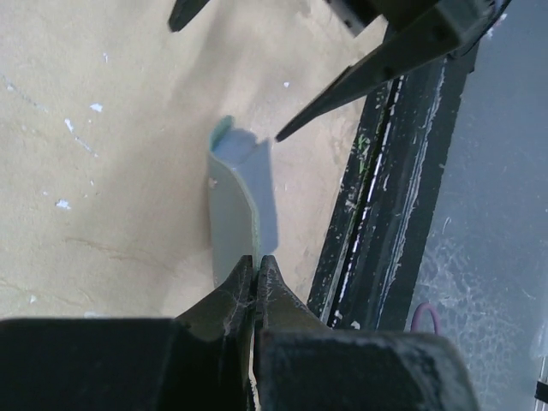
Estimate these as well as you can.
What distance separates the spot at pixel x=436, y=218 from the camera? 42.4 centimetres.
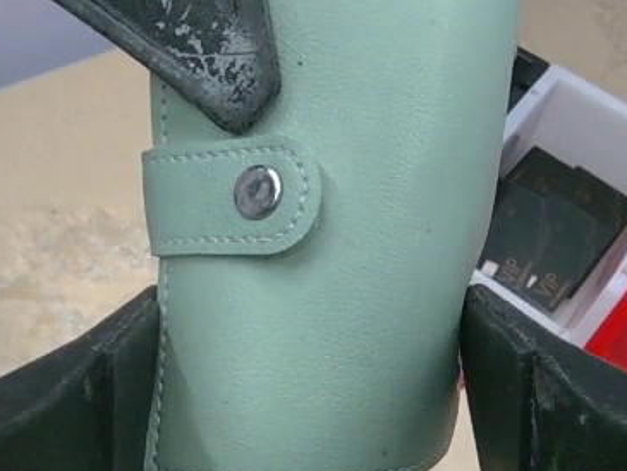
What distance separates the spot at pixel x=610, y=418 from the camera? 7.6 centimetres.
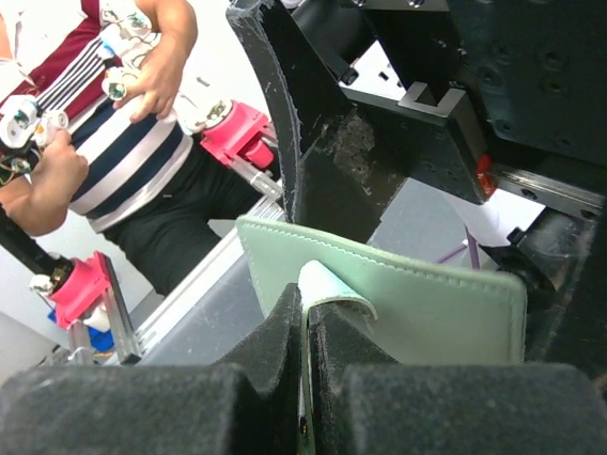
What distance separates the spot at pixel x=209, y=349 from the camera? 69.5 centimetres.
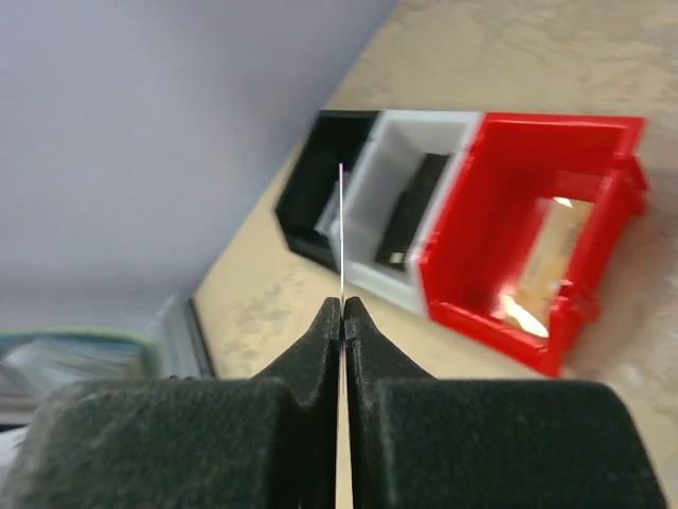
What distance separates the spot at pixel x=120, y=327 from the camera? 78.4 centimetres.
